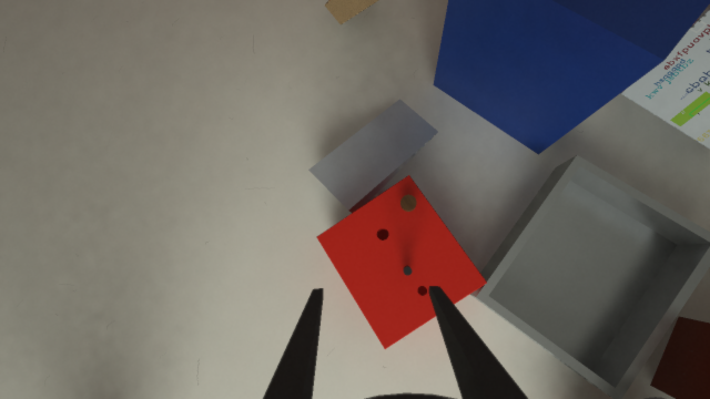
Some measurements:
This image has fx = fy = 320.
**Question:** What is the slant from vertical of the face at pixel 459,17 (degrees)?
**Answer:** 0°.

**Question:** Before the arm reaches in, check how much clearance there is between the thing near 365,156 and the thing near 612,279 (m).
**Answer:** 0.096 m.

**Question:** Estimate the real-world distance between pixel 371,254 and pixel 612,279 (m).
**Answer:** 0.185 m.

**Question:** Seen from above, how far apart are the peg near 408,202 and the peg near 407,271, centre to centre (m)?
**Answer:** 0.045 m.

